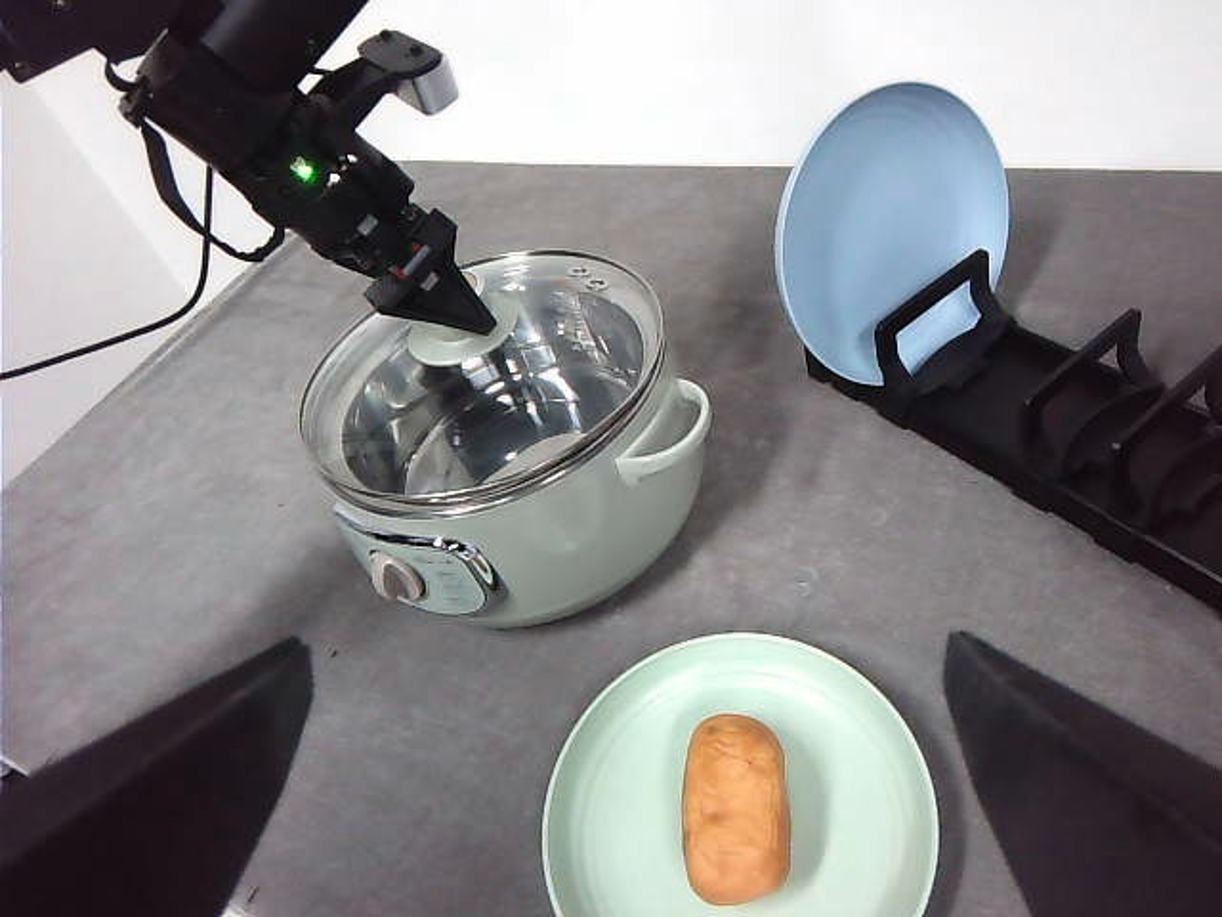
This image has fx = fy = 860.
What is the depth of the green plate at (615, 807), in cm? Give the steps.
Physical size: about 19.6 cm
Opposite edges: (552, 774), (928, 774)
Size in the image = 928 - 552 = 376 px
Depth = focal length * physical size / size in the image = 860 * 19.6 / 376 = 44.8 cm
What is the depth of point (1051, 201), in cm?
73.9
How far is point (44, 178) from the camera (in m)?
1.390
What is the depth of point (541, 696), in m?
0.541
